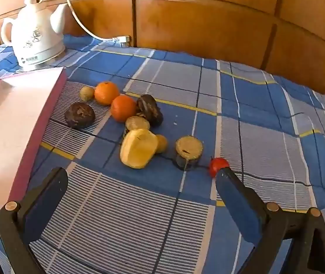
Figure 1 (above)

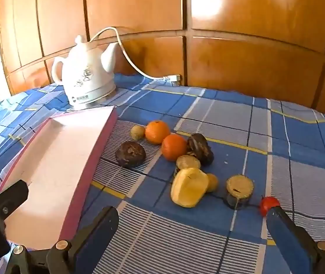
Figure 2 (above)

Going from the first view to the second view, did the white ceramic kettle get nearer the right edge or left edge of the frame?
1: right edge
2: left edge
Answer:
1
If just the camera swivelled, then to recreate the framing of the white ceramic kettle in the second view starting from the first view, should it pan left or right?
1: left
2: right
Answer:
1
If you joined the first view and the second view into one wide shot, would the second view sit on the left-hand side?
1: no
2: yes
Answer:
2
